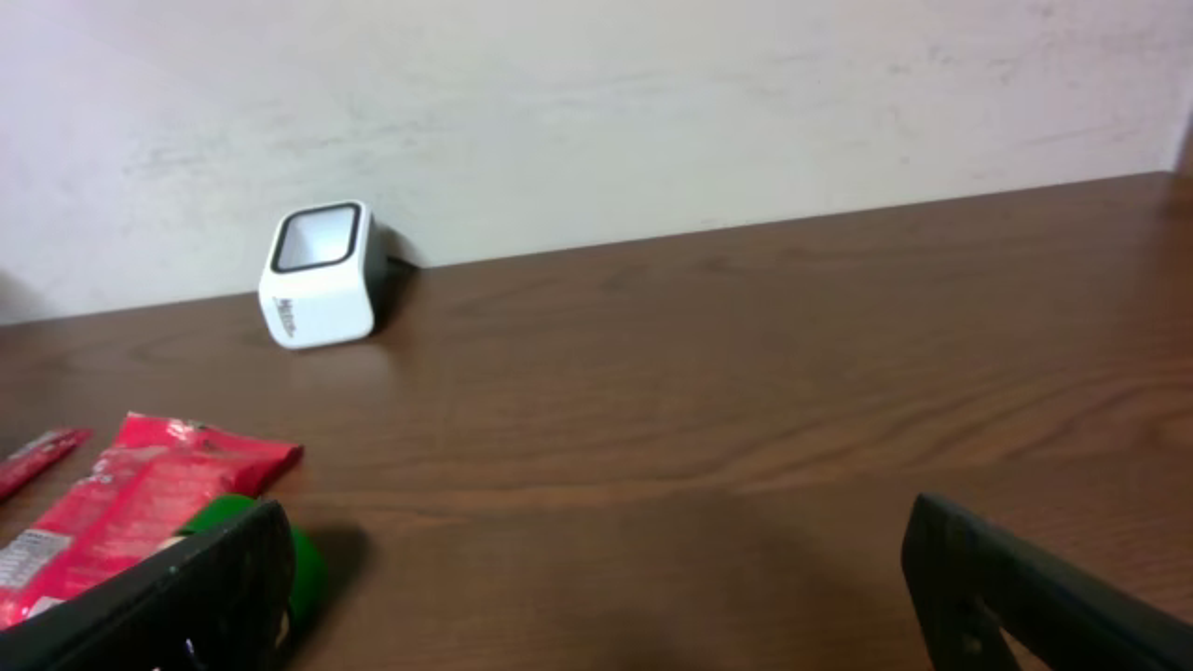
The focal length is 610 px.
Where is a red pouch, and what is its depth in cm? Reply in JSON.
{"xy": [176, 463], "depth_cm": 34.0}
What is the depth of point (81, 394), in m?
0.505
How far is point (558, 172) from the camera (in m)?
0.573
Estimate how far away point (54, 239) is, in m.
0.605
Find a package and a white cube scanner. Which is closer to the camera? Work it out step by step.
Package: pixel (56, 444), depth ≈ 43.3 cm
White cube scanner: pixel (325, 263), depth ≈ 49.3 cm
Depths: 43.3 < 49.3
Closer to the camera: package
